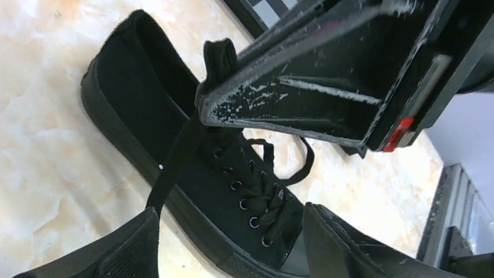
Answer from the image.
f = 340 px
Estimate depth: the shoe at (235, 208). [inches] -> 10.1 inches
